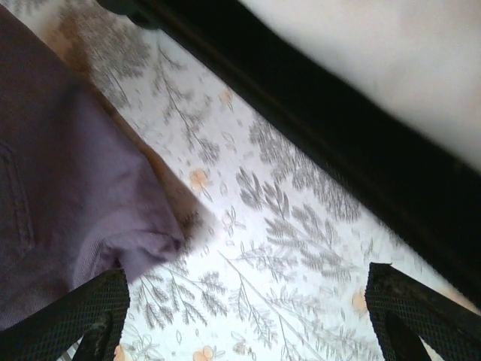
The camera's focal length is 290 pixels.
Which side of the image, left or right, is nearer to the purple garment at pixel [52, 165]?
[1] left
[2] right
1
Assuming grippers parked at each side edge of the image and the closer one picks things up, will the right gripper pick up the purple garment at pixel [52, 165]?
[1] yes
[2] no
2
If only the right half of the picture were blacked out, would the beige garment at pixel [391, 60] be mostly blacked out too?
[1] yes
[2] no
1
